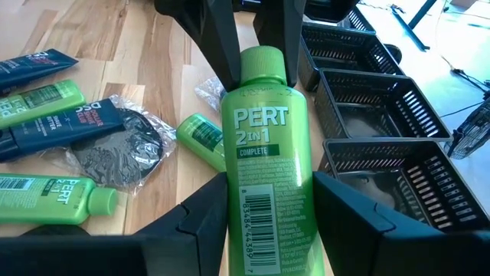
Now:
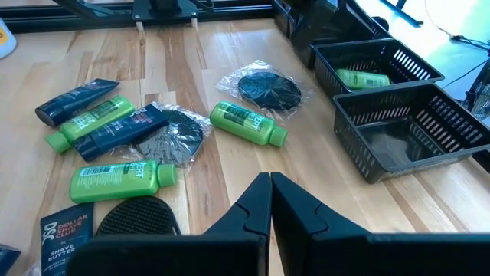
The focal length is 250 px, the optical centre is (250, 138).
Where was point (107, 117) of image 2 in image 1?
[44, 108]
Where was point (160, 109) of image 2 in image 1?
[119, 107]
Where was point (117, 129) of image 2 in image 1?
[53, 127]
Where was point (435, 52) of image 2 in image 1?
[433, 81]
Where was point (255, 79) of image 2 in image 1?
hidden
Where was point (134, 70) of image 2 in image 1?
[102, 47]
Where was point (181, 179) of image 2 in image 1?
[122, 207]
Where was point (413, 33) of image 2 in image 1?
[419, 57]
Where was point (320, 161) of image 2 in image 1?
hidden
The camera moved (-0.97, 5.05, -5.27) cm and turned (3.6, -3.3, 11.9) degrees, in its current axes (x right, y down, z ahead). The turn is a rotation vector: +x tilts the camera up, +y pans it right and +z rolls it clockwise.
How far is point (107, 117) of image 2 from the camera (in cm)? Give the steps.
Same point in image 1: (44, 108)
Lens distortion: small
Without the rotation = (44, 108) rotated by (-3.6, 3.3, -11.9) degrees = (67, 164)
Shift in y = 164 − 117 = 47 px
Pixels from centre = 164 − 138 = 26 px
Depth = (focal length × move down − pixels from centre × move ahead) / shift = (250 × 5.05 − 26 × (-5.27)) / 47 = (1262.5 − (-137.02)) / 47 = 1399.52 / 47 = 29.8 cm
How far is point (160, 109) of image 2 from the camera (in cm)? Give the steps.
Same point in image 1: (119, 107)
Lens distortion: small
Without the rotation = (119, 107) rotated by (-3.6, 3.3, -11.9) degrees = (135, 149)
Shift in y = 149 − 109 = 40 px
Pixels from centre = 149 − 138 = 11 px
Depth = (focal length × move down − pixels from centre × move ahead) / shift = (250 × 5.05 − 11 × (-5.27)) / 40 = (1262.5 − (-57.97)) / 40 = 1320.47 / 40 = 33.0 cm
